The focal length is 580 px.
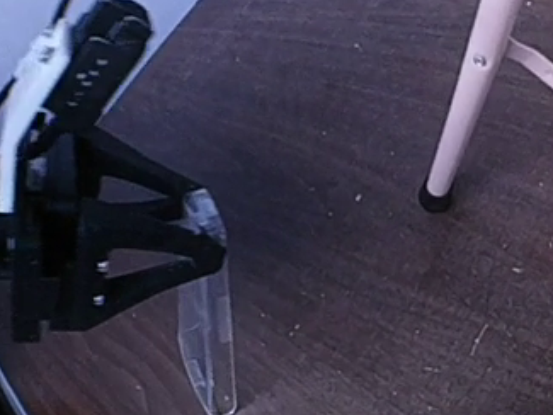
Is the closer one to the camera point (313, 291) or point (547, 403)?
point (547, 403)

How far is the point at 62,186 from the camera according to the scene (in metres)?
0.24

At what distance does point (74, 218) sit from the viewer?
23.3 cm

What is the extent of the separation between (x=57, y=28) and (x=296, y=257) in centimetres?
22.2

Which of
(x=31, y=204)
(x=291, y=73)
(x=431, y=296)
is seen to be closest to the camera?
(x=31, y=204)

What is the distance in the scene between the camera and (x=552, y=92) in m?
0.34

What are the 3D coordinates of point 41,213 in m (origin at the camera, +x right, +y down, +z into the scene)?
(-0.098, 0.002, 0.227)

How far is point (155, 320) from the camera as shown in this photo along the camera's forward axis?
0.42 metres

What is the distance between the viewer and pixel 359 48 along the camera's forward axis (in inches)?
18.02

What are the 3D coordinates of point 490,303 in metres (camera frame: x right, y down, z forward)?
(0.115, 0.051, 0.294)

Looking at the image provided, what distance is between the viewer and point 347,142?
410 millimetres

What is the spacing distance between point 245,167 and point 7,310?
30.1cm

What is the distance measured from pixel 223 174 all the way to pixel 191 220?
17.0 centimetres

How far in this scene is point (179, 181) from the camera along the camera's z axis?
0.991 ft

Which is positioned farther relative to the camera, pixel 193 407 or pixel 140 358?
pixel 140 358

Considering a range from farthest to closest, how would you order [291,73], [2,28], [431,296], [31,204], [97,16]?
1. [2,28]
2. [291,73]
3. [431,296]
4. [31,204]
5. [97,16]

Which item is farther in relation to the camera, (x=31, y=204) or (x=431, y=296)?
(x=431, y=296)

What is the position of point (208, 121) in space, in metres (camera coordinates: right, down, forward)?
(-0.061, -0.077, 0.513)

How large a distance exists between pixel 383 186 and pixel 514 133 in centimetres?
9.2

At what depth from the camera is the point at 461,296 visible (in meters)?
0.30

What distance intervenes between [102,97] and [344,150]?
225 millimetres

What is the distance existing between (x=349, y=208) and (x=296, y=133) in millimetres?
92

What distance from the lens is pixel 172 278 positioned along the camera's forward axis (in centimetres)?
27.0
